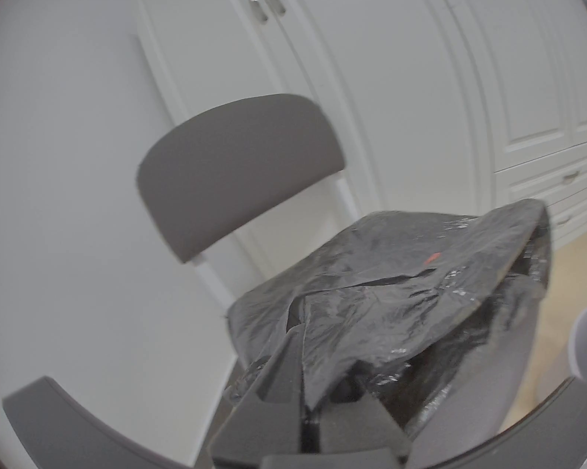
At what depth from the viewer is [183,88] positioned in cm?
42.9

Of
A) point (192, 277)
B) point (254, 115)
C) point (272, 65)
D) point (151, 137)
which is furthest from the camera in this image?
point (192, 277)

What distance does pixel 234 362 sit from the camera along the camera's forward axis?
2.285 feet

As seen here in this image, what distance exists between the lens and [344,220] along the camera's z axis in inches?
19.73

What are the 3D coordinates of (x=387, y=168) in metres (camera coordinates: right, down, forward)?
(0.232, -0.164, 0.429)

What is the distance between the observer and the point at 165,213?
0.855 feet

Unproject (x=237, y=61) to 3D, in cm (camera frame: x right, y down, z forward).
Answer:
(-14.8, -42.9, 36.9)

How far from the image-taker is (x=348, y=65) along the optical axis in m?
0.327

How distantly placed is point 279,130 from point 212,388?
0.834 meters

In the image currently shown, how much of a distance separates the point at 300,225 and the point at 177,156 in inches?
14.94

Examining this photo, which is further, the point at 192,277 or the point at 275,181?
the point at 192,277

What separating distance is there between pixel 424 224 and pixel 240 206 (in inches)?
10.99

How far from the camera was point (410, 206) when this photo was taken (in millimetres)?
463

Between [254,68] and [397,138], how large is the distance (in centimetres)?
38.6

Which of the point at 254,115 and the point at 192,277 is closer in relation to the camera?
the point at 254,115

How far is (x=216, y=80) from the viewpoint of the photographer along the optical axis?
40.3cm

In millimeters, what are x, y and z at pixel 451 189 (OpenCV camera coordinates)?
(418, -120, 406)

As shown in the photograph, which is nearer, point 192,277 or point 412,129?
point 412,129

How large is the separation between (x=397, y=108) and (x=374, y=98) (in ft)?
0.188

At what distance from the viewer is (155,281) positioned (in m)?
0.531

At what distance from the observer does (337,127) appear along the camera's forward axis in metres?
0.407

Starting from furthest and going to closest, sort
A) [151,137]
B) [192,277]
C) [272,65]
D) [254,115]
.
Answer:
[192,277] → [151,137] → [272,65] → [254,115]

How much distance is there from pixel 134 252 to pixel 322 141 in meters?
0.597
